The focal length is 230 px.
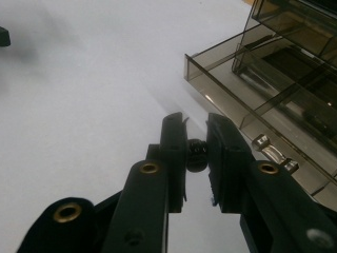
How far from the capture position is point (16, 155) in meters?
0.195

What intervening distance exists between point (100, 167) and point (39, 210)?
0.172 ft

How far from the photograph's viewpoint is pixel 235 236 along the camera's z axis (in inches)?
6.54

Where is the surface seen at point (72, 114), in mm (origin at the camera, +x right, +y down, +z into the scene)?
(-94, -12, 227)

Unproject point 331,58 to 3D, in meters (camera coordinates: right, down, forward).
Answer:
(0.132, -0.055, 0.180)

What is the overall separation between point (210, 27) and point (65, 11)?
0.222 meters

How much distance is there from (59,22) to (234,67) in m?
0.253

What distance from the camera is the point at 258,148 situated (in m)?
0.165

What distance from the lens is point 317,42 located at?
0.186m

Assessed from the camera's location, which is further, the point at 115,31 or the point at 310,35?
the point at 115,31

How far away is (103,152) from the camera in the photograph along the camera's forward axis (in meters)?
0.204

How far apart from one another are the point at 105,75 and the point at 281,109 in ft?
0.651

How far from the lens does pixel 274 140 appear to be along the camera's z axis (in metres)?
0.161

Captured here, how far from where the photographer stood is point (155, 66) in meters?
0.284

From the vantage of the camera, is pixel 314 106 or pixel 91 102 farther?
pixel 91 102

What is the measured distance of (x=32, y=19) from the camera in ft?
1.075

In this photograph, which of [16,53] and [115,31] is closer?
[16,53]
